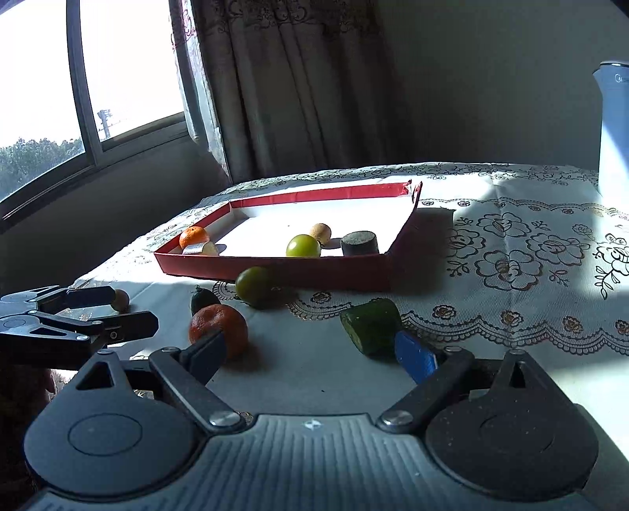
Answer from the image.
Prompt: How far does the spot at (388,91) lie from the point of view of this shot? Use a full sentence.
Response: The spot at (388,91) has a depth from the camera of 1.152 m.

Prompt: From the camera's point of view, which is nearer: the spot at (404,98) or the spot at (135,262)? Use a full sentence.
Response: Of the spot at (404,98) and the spot at (135,262), the camera is closer to the spot at (135,262).

Prompt: what depth is the spot at (222,15) at
Use a full sentence.
Response: The spot at (222,15) has a depth from the camera of 0.649 m.

Prompt: What's the range from the camera to the spot at (116,52)? Use a full sentence.
Response: The distance from the camera to the spot at (116,52) is 0.685 m.

Prompt: Determine the distance from the spot at (135,262) to the spot at (459,245). Use a full sentence.
Response: The 3D distance between the spot at (135,262) and the spot at (459,245) comes to 0.499 m.

Prompt: what depth is the spot at (446,109) at
Use a full sentence.
Response: The distance from the camera to the spot at (446,109) is 1.033 m.

Prompt: Can you tell how far the spot at (459,245) is from the camera? Use a full sentence.
Response: From the viewpoint of this photo, the spot at (459,245) is 0.272 m away.

